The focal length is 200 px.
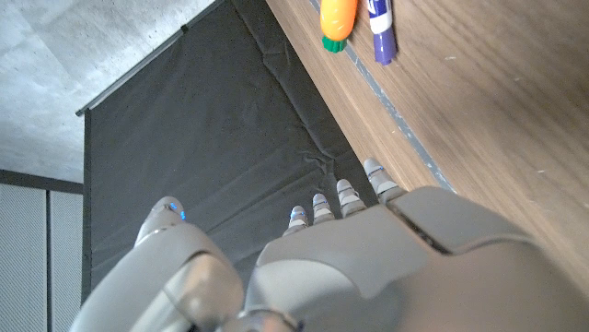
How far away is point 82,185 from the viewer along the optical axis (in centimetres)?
133.1

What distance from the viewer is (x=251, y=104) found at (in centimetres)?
62.5

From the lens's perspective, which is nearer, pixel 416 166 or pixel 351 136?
pixel 416 166

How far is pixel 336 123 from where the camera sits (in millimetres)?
538

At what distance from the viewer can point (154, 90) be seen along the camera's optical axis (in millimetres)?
780

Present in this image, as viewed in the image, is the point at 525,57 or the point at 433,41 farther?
the point at 433,41

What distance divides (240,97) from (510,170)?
2.064ft

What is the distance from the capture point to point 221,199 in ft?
1.818

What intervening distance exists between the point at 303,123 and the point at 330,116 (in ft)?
0.246

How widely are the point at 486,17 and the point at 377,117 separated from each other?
18.7 centimetres

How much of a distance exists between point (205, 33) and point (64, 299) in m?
1.373

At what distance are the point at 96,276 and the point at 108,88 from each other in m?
0.726

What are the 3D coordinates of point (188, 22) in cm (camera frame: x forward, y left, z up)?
(85.5, 42.5, 57.1)

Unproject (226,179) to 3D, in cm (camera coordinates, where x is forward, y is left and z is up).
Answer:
(56.9, 17.6, -2.0)

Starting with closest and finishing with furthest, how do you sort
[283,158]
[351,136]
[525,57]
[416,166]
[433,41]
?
[525,57] → [433,41] → [416,166] → [351,136] → [283,158]

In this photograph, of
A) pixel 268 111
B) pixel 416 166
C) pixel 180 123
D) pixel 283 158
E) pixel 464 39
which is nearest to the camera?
pixel 464 39

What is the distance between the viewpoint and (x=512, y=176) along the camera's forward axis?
141 millimetres

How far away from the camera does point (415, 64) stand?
176 millimetres

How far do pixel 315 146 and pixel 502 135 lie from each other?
40.5 cm

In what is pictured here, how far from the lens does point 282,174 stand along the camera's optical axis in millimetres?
529

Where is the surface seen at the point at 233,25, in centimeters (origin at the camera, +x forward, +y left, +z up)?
(76.4, 21.2, 50.0)

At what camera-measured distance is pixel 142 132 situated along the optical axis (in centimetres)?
72.9

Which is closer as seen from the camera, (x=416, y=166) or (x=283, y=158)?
(x=416, y=166)
